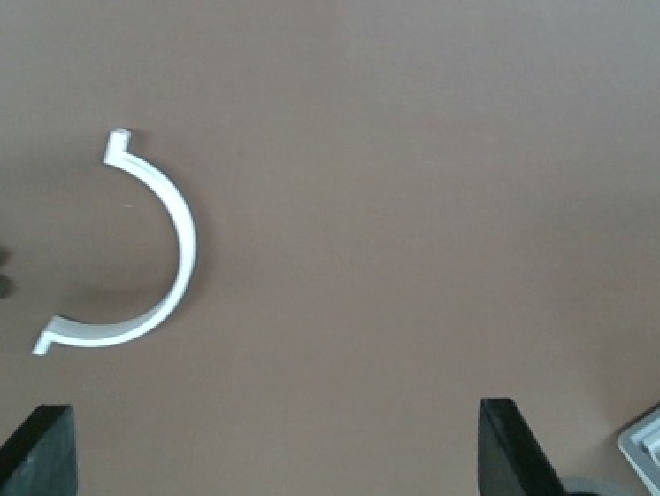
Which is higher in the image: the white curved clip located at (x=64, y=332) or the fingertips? the white curved clip located at (x=64, y=332)
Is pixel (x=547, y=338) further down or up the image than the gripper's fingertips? up
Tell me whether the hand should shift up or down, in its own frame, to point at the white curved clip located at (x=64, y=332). down
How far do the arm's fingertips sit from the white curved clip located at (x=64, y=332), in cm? 44.4
